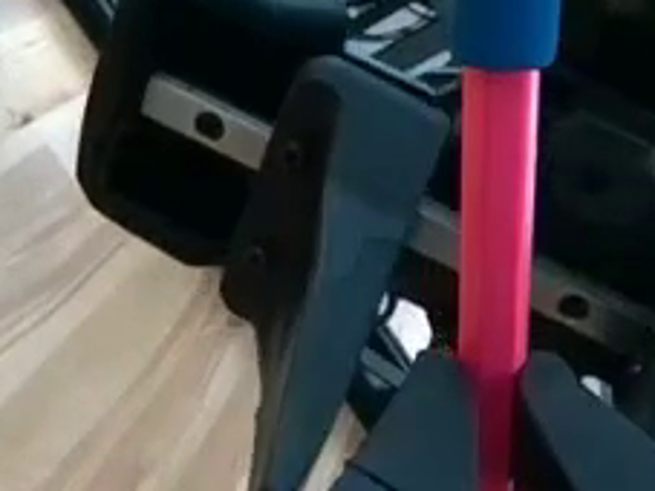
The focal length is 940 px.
| the spot at pixel (116,362) depth (from camera) | 46.4 centimetres. |
| the spot at pixel (512,137) camera depth | 8.7 centimetres. |
| deeper object, the spot at pixel (494,125) vs the spot at pixel (206,426) | The spot at pixel (206,426). |
| d_depth(the spot at pixel (38,241), the pink pen at (497,209)) | 36.7 centimetres. |
